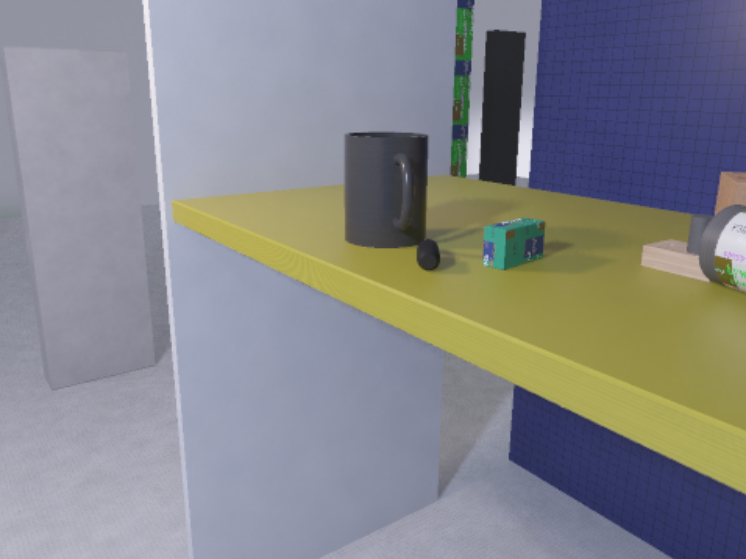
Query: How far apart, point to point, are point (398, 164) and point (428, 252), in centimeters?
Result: 10cm.
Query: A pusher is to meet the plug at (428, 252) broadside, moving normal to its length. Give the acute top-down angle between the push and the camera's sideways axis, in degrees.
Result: 4°.
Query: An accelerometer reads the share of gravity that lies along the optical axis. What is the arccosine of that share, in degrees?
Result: 73°.
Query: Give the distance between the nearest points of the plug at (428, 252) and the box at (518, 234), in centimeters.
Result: 4cm.
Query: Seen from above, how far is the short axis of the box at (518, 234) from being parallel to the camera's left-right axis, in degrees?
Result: 47°.
